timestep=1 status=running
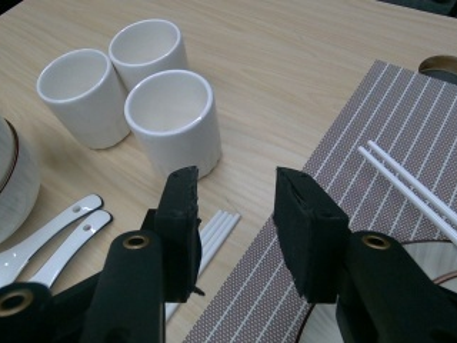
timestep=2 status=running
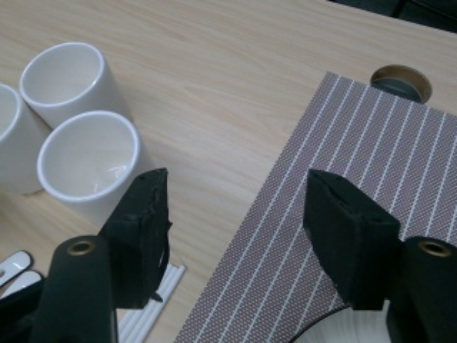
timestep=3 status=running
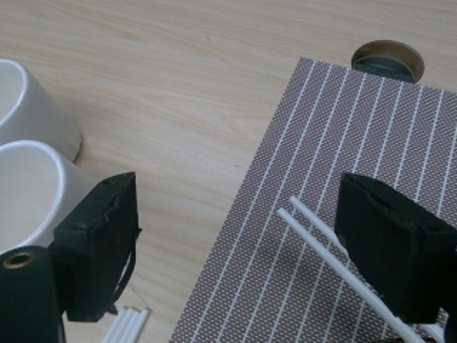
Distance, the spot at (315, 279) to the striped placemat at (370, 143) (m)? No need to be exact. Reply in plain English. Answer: About 0.10 m, straight-line.
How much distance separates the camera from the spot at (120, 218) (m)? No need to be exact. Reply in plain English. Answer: 0.08 m from the camera.
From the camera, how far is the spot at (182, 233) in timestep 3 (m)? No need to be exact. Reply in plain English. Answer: Close to 0.20 m.
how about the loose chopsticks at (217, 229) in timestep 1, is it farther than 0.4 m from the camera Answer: no
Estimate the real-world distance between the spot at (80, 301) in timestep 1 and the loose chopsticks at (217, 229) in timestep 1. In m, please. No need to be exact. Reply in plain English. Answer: Roughly 0.17 m.
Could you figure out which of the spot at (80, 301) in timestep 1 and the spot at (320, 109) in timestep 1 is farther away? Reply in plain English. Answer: Looks like the spot at (320, 109) in timestep 1.
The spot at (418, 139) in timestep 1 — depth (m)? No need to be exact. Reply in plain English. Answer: 0.26 m, roughly.
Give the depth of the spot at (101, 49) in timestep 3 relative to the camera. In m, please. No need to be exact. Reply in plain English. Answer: Depth: 0.28 m.
